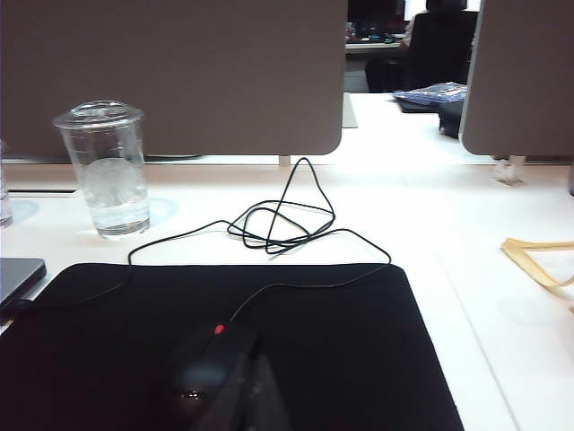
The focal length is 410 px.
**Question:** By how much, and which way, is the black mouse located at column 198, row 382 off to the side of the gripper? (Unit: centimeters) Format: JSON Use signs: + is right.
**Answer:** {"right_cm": -5.4}

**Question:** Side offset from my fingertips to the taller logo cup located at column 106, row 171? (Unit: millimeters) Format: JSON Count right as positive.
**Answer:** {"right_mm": -206}

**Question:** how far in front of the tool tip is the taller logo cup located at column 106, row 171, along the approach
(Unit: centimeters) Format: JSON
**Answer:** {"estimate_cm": 34.9}

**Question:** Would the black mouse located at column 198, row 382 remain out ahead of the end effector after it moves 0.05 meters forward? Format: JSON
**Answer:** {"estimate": true}

